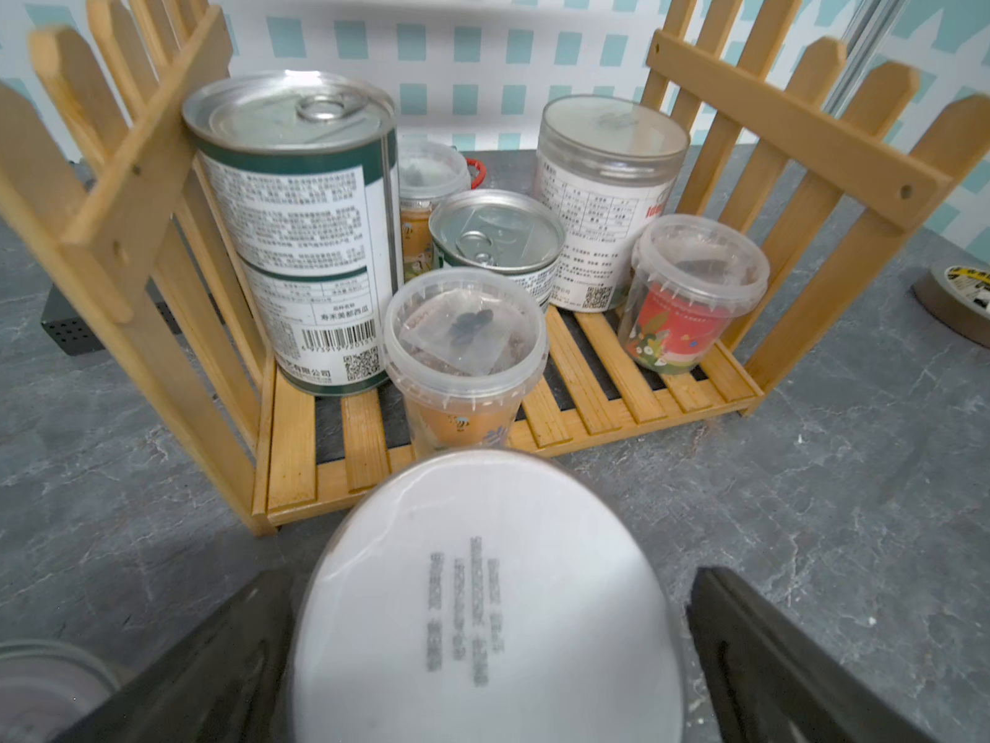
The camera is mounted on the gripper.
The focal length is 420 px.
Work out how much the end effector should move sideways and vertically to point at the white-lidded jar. You'd go 0.064 m to the right and 0.062 m up.
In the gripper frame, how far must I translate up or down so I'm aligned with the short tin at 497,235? The up/down move of the end effector in its own frame that lines it up with the short tin at 497,235 is 0.043 m up.
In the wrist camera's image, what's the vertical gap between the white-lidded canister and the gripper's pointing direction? 0.003 m down.
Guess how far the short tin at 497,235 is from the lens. Somewhere near 0.225 m.
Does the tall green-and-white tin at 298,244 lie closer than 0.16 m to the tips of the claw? yes
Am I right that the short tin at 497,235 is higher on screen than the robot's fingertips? Yes.
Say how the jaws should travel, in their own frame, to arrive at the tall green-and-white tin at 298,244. The TCP reaches the tall green-and-white tin at 298,244 after a tool-frame translation of 0.069 m to the left, 0.055 m up and 0.092 m forward.
